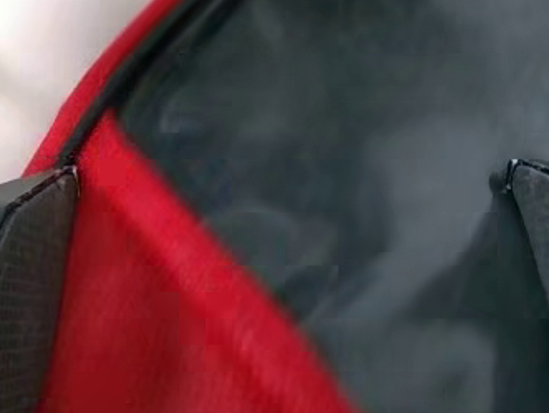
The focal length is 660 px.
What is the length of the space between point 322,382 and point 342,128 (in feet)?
0.125

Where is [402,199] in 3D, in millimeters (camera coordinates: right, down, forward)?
(20, -1, 104)

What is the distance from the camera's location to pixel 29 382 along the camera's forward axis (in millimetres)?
78

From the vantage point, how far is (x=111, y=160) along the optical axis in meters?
0.098

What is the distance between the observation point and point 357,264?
0.324 feet

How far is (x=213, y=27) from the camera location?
106 millimetres

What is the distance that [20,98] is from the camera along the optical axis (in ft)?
0.394

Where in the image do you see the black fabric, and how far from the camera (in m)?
[365,67], 0.107 m

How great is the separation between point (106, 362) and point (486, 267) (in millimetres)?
58

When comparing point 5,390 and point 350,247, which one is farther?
point 350,247

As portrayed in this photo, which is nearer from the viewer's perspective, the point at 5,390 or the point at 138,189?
the point at 5,390

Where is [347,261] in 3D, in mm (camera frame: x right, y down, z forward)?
(10, 8, 98)

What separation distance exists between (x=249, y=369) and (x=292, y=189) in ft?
0.088

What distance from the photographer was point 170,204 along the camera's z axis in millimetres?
95

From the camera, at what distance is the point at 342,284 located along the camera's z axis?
3.77 inches

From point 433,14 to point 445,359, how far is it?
5.6 centimetres

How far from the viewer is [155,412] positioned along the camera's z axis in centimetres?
8.9

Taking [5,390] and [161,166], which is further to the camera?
[161,166]
